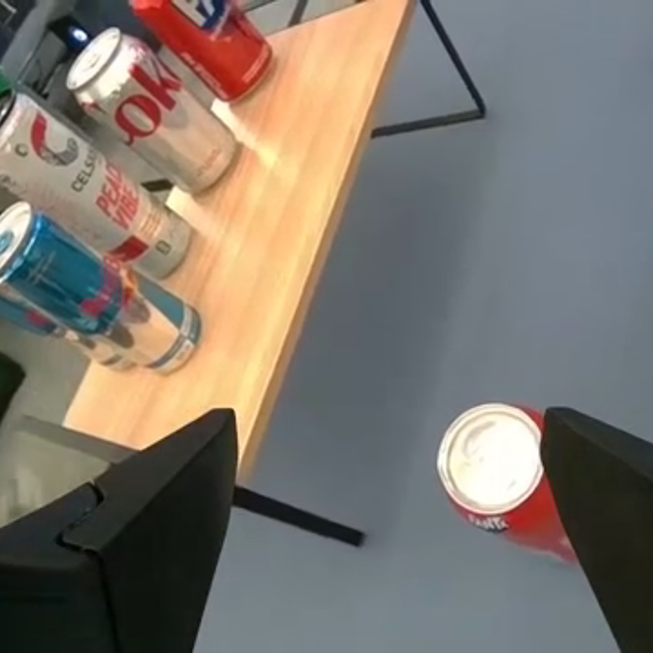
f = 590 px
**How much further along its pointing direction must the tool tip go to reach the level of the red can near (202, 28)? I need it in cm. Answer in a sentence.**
The fingertips would draw even with the red can near (202, 28) after a forward move of 34.7 cm.

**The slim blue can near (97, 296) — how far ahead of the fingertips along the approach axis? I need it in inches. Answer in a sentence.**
Along the gripper's pointing direction, the slim blue can near (97, 296) lies ahead of the fingertips by 8.0 in.

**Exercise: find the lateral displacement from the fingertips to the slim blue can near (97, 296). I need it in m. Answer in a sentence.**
The horizontal offset in the image from the tool tip to the slim blue can near (97, 296) is 0.137 m to the left.

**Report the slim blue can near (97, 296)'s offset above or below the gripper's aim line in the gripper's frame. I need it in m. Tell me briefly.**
It's 0.034 m down in the gripper's frame.

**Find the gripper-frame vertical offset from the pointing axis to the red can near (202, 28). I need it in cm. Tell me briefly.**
You'd move 11.3 cm up.

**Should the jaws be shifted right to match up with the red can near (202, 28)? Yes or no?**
No

